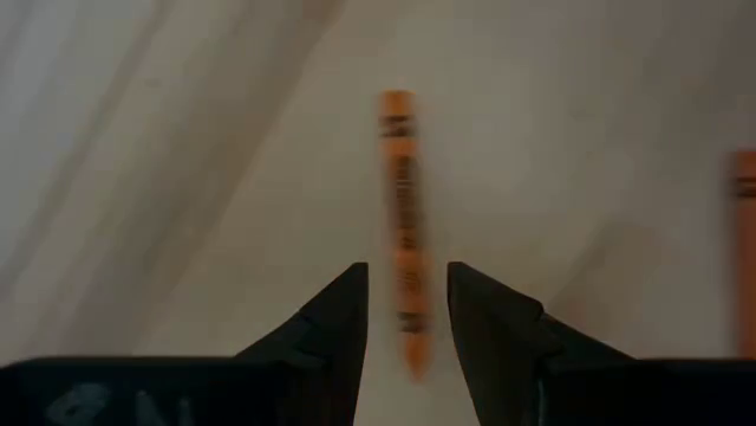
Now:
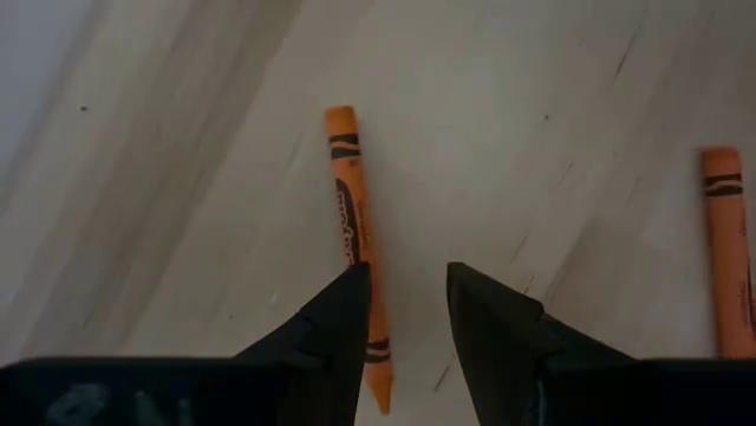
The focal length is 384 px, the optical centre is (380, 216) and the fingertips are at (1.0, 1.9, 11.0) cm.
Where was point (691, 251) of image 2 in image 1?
[717, 251]
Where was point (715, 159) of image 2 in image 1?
[747, 161]
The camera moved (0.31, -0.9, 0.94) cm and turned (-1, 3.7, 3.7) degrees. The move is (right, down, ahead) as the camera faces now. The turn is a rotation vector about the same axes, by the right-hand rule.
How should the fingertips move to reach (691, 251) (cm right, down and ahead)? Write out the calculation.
In image 1: (717, 251)
Lens distortion: small
With the camera's turn undone = (717, 251) rotated by (1, -3.7, -3.7) degrees = (676, 223)
Shift in y = 223 − 251 = -28 px
Pixels from centre = 223 − 216 = 7 px
Depth = (focal length × move down − pixels from centre × move ahead) ÷ shift = (384 × (-0.9) − 7 × 0.94) ÷ (-28) = (-345.6 − 6.58) ÷ (-28) = -352.18 ÷ (-28) = 12.6 cm
Right of the camera ≈ 10.4 cm
Down from the camera ≈ 1.2 cm
Offset = (right, down, depth) − fingertips = (10.4, 1.2, 12.6) − (1.0, 1.9, 11.0) = (9.4, -0.7, 1.6) cm
Is that point where the fingertips would close? no
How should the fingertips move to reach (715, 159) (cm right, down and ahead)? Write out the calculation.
In image 1: (747, 161)
Lens distortion: small
With the camera's turn undone = (747, 161) rotated by (1, -3.7, -3.7) degrees = (699, 136)
Shift in y = 136 − 159 = -23 px
Pixels from centre = 136 − 216 = -80 px
Depth = (focal length × move down − pixels from centre × move ahead) ÷ shift = (384 × (-0.9) − (-80) × 0.94) ÷ (-23) = (-345.6 − (-75.2)) ÷ (-23) = -270.4 ÷ (-23) = 11.8 cm
Right of the camera = (x − centre x) × depth ÷ focal length = (715 − 380) × 11.8 ÷ 384 = 10.3 cm
Down from the camera = (y − centre y) × depth ÷ focal length = (159 − 216) × 11.8 ÷ 384 = -1.8 cm
Offset = (right, down, depth) − fingertips = (10.3, -1.8, 11.8) − (1.0, 1.9, 11.0) = (9.3, -3.7, 0.8) cm
Is that point where the fingertips would close? no
